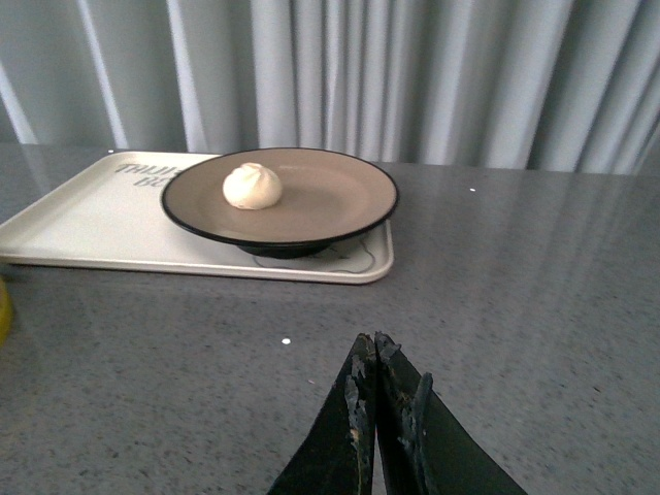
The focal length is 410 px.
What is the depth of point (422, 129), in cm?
61.6
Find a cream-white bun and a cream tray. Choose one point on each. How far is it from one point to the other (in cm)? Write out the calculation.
Cream-white bun: at (254, 187), depth ≈ 40.2 cm
Cream tray: at (83, 216), depth ≈ 45.4 cm
Offset across the image ≈ 20.2 cm
Depth offset = 45.4 − 40.2 = 5.2 cm
Distance = √(offset across the image² + depth offset²) = √(20.2² + 5.2²) = 20.9 cm
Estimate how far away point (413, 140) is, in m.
0.627
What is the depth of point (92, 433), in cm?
23.2
